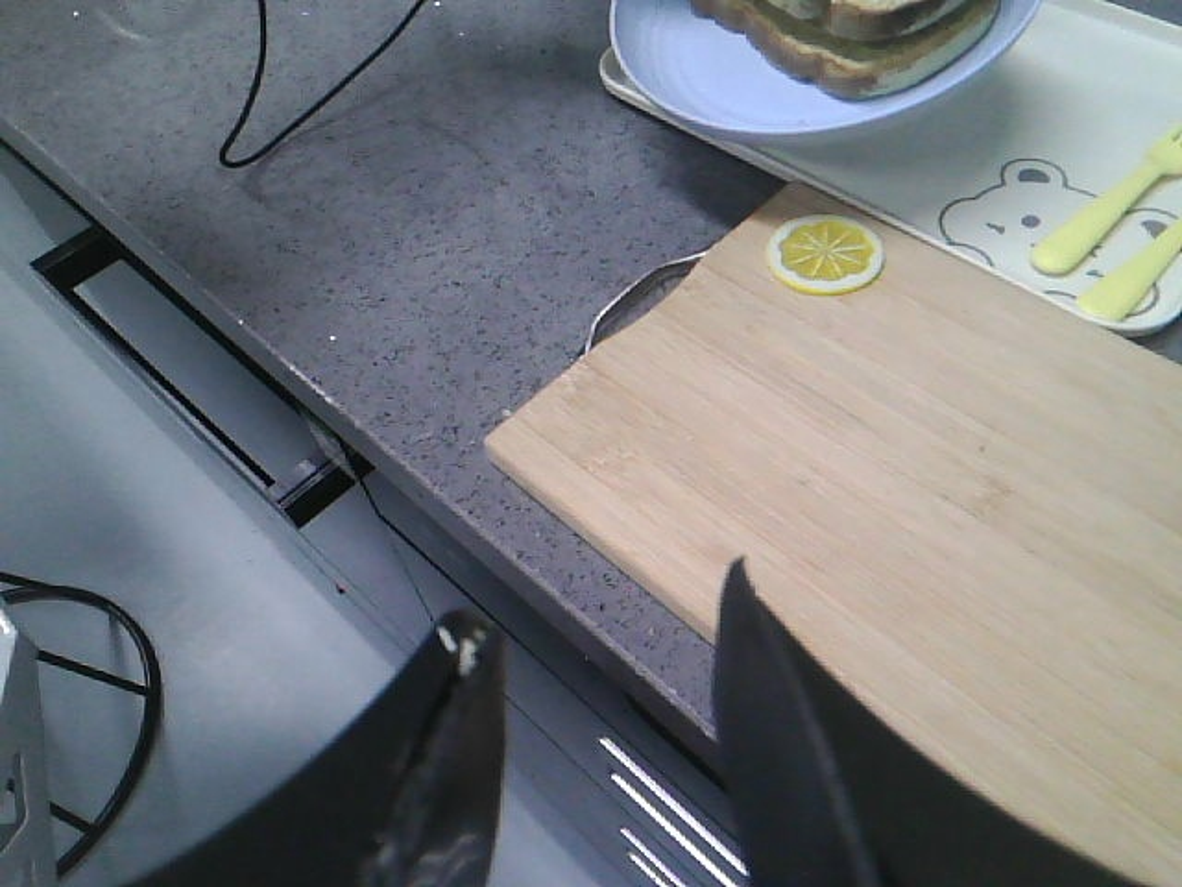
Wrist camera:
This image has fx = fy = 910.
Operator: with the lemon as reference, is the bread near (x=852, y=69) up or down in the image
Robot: up
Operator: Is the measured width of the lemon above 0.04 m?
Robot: yes
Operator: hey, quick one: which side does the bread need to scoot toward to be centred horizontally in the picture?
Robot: left
